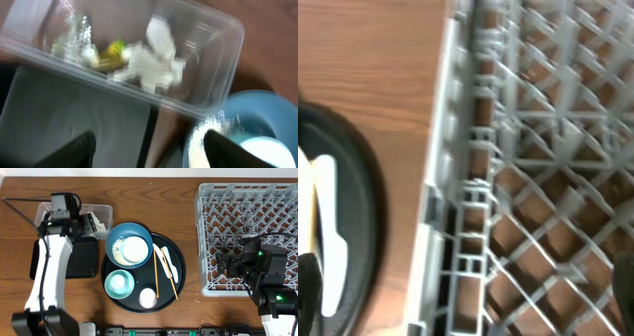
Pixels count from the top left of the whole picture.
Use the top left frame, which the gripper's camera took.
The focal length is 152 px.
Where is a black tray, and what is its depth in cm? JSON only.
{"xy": [70, 116], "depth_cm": 27.0}
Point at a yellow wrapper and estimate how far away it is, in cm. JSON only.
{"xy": [114, 49], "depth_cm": 27.4}
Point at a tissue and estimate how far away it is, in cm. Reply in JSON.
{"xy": [153, 65], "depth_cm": 28.1}
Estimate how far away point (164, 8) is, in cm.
29.4
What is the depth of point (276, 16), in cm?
30.5
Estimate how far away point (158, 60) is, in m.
0.285
